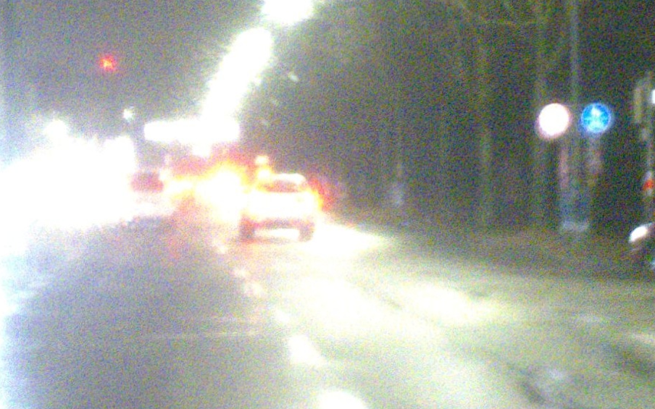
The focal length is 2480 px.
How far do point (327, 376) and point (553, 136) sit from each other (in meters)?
34.4

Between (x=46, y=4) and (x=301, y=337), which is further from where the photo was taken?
(x=46, y=4)

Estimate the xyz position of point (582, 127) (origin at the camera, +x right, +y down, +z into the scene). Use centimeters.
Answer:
(541, -163, 5314)

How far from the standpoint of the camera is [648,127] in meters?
53.1

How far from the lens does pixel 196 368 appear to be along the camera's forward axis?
786 inches

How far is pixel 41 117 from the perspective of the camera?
41998 millimetres

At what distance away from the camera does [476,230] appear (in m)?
65.3

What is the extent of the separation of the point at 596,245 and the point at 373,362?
1204 inches

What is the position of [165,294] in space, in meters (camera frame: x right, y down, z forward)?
(-2.75, 1.51, 42.15)

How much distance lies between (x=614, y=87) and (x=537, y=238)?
469 centimetres

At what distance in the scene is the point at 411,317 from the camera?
2704 cm

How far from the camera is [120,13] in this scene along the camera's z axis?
138ft

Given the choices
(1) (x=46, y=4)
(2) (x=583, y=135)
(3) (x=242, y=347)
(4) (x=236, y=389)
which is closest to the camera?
(4) (x=236, y=389)

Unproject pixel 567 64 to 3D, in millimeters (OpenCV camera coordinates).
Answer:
(5102, -2971, 53197)

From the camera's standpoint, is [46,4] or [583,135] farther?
[583,135]

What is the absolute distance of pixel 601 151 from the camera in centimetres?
5310

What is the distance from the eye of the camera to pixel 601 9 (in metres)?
53.1

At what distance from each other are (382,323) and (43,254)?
17677 millimetres

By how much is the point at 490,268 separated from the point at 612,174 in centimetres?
326

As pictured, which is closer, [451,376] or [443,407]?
[443,407]

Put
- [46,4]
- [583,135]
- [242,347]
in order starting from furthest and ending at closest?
1. [583,135]
2. [46,4]
3. [242,347]

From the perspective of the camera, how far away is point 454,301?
2994 cm

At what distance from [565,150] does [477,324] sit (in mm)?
28493
